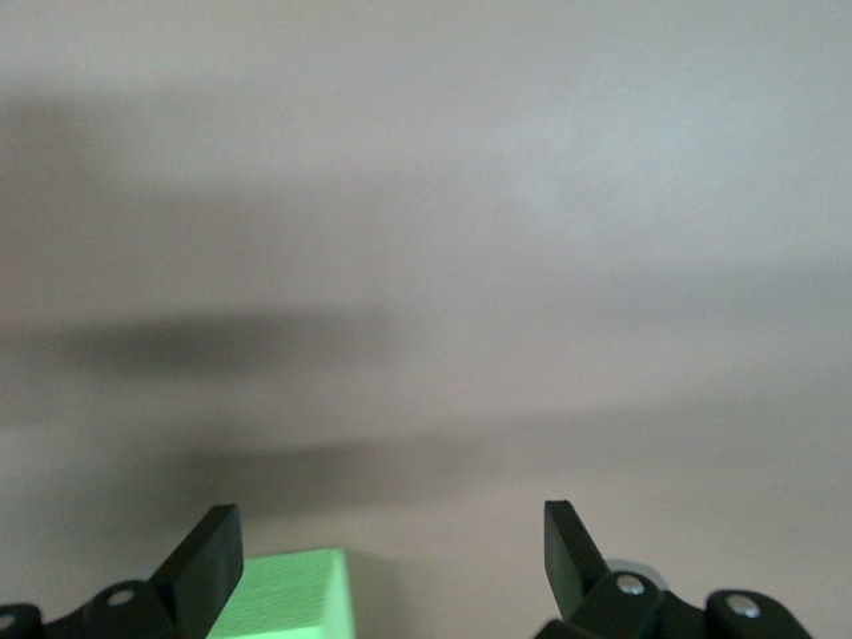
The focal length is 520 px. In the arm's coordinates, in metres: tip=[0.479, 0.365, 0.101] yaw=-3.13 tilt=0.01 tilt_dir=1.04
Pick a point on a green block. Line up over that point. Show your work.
Green block: at (290, 595)
Going straight down, the gripper lands at: (407, 412)
Gap right in the image ≈ -0.055 m
Gap up in the image ≈ -0.075 m
Image right, in the arm's axes = (cos(yaw), sin(yaw)) = (cos(-3.13), sin(-3.13)) = (-1.000, -0.012)
Image up, in the arm's axes = (-sin(yaw), cos(yaw)) = (0.012, -1.000)
Move = gap right × image right + gap up × image up = -0.055 × (-1.000, -0.012) + (-0.075) × (0.012, -1.000) = (0.054, 0.076) m
New position = tip + move = (0.479, 0.365) + (0.054, 0.076) = (0.533, 0.441) m
Distance to move = √(0.054² + 0.076²) = 0.093 m
Already lined up (within 0.02 m)? 0.093 ≥ 0.02, so no
